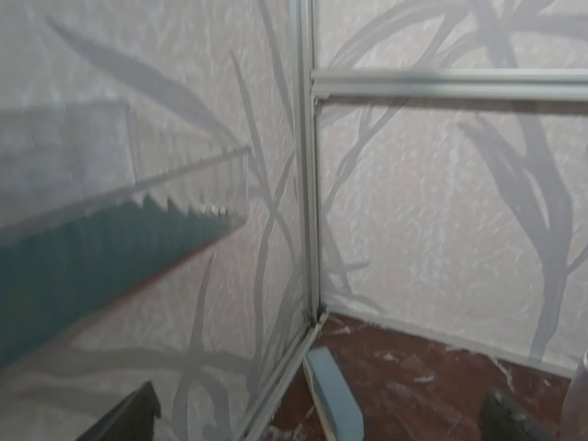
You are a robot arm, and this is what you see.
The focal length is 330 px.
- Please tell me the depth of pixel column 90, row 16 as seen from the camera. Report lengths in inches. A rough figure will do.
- about 10 inches
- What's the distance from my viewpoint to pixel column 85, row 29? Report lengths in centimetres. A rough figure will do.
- about 24 centimetres
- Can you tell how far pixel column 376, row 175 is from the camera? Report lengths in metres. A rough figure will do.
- about 0.53 metres
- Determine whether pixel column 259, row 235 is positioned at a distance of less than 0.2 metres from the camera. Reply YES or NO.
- NO
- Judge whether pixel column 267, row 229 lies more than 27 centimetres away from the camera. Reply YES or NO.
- YES
